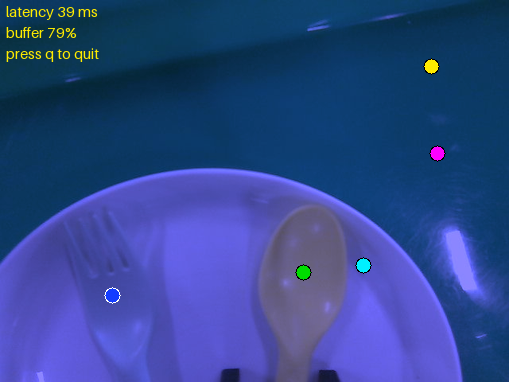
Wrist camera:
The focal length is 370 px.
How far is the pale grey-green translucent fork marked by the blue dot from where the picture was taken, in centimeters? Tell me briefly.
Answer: Maybe 14.5 cm.
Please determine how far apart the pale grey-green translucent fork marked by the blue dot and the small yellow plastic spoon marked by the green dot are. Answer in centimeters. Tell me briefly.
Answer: Looks like 7.6 cm.
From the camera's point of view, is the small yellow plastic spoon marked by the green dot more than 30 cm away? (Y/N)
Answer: N.
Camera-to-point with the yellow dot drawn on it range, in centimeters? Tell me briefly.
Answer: 15.6 cm or so.
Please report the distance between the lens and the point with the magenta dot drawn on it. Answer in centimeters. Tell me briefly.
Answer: About 15.9 cm from the camera.
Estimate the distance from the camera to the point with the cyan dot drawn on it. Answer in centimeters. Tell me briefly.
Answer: Estimated at 15.0 cm.
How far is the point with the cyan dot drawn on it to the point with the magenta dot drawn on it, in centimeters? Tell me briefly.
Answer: I get 5.9 cm.
